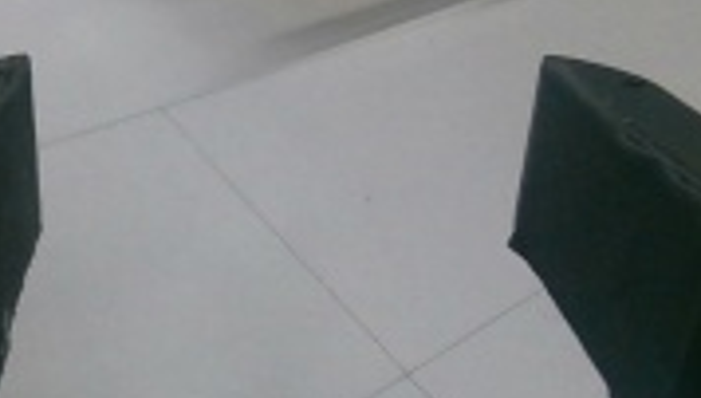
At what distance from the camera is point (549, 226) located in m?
0.111

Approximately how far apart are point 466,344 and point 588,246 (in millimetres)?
87

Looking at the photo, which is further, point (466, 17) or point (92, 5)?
point (466, 17)

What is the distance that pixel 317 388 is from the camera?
167 mm

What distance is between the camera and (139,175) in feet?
0.640

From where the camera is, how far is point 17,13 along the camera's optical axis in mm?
226

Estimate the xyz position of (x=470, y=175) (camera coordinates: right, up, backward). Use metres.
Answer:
(0.030, 0.006, -0.227)

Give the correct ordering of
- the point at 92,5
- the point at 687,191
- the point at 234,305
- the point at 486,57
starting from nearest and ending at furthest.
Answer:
1. the point at 687,191
2. the point at 234,305
3. the point at 92,5
4. the point at 486,57

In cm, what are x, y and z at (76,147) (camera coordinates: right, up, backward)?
(-6.5, 1.2, -19.6)

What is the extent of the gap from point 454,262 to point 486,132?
5.3 centimetres

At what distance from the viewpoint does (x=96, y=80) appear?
21.5 cm

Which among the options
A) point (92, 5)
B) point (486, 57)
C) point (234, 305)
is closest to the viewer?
point (234, 305)

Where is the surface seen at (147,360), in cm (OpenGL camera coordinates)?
(-3.9, -3.1, -16.0)

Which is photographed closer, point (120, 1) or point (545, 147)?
point (545, 147)

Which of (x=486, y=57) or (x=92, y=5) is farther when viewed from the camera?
(x=486, y=57)

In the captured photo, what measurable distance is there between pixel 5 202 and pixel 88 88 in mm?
124

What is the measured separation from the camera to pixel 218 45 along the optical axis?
9.45 inches

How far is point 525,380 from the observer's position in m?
0.183

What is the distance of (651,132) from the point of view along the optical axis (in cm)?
9.4

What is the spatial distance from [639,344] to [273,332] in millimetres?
93

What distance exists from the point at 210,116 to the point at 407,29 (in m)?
0.082

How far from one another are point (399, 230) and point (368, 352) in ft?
0.124

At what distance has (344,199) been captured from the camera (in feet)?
0.682
